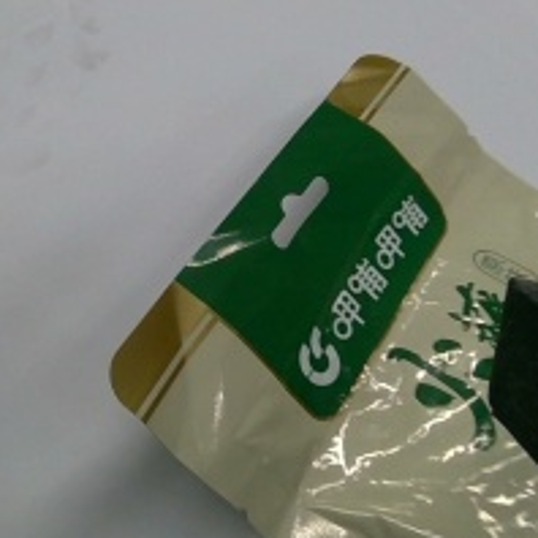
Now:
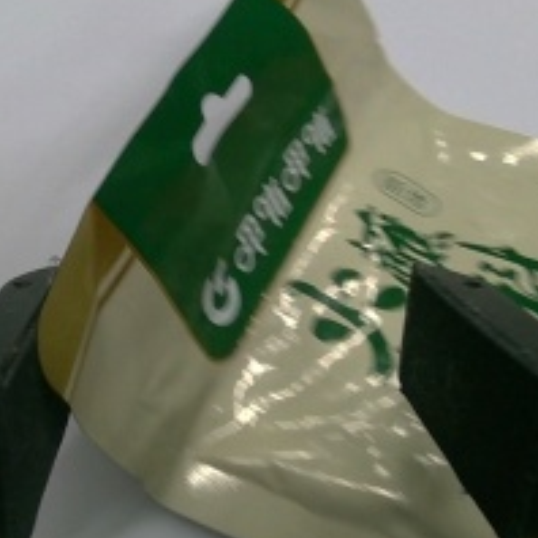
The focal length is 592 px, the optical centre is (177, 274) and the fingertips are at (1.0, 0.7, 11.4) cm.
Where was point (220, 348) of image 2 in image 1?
[323, 406]
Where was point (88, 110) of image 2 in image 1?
[203, 185]
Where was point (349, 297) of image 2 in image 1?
[448, 365]
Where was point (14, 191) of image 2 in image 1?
[137, 254]
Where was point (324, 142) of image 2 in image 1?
[417, 225]
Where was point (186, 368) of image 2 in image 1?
[287, 420]
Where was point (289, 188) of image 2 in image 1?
[383, 267]
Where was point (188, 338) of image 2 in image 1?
[287, 394]
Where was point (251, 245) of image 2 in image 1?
[348, 317]
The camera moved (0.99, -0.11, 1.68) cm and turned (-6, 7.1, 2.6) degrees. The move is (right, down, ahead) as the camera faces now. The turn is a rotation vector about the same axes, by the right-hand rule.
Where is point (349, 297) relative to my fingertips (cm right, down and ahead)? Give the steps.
Match in image 1: (448, 365)
Lens distortion: small, but there's too little parallax to triangulate reliably
Estimated depth ≈ 13.9 cm
Right of the camera = (x - centre x) × depth / focal length = (349 - 177) × 13.9 / 592 = 4.0 cm
Down from the camera = (y - centre y) × depth / focal length = (297 - 274) × 13.9 / 592 = 0.5 cm
From the fingertips = (right, down, depth) - fingertips = (4.0, 0.5, 13.9) - (1.0, 0.7, 11.4) = (3.0, -0.2, 2.5) cm
Between the fingers? no
